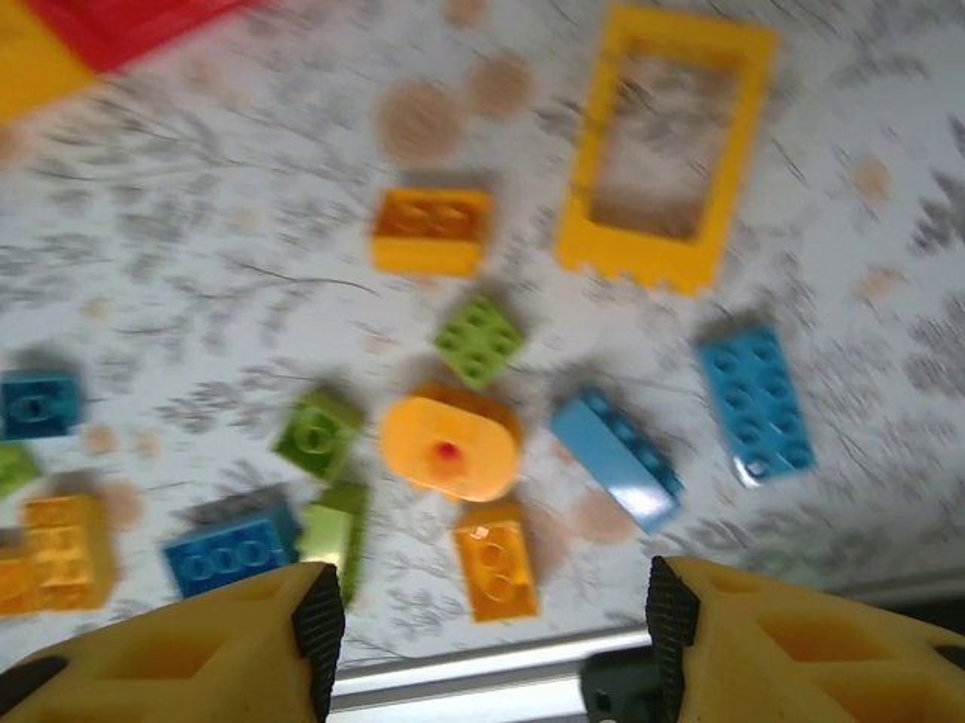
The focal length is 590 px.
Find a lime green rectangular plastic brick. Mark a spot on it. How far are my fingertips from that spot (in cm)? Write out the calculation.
Where the fingertips would meet: at (494, 585), depth ≈ 9.3 cm
Lime green rectangular plastic brick: at (477, 342), depth ≈ 25.8 cm
Forward = object depth - fingertip depth = 25.8 - 9.3 = 16.5 cm
Right of the fingertips ≈ -0.5 cm
Down from the fingertips ≈ -4.4 cm
Straight-line distance = √(forward² + right² + down²) = √(16.5² + (-0.5)² + (-4.4)²) = 17.1 cm
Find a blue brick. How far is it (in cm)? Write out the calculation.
Position in the image: (591, 428)
Edge pixels: (568, 402), (673, 516)
Size in pixels = √((673 - 568)² + (516 - 402)²) = 155 px
Real size ≈ 6.5 cm
Depth = focal length · real size / size in pixels = 590 · 6.5 / 155 = 24.7 cm
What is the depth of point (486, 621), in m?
0.273
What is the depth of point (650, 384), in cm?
26.8
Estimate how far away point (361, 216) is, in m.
0.275
